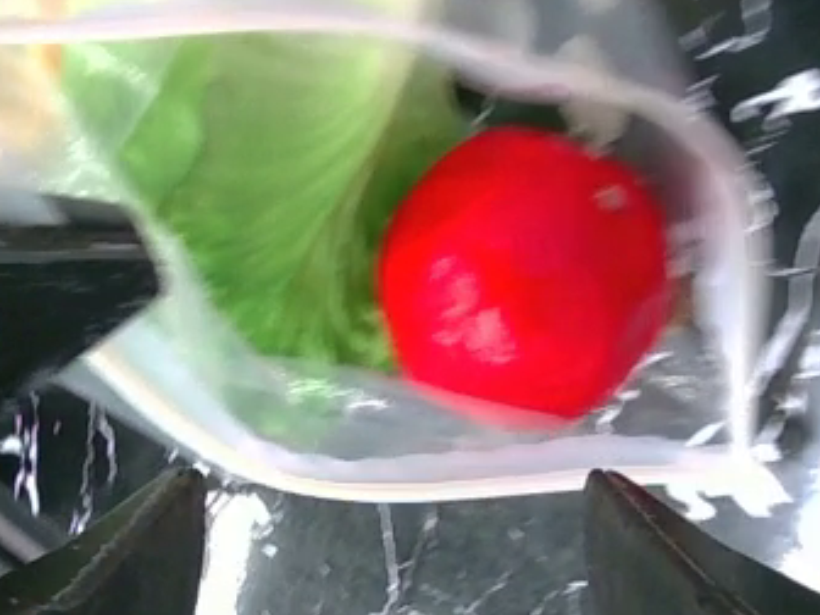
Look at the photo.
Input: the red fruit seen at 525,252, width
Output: Approx. 7.2 centimeters
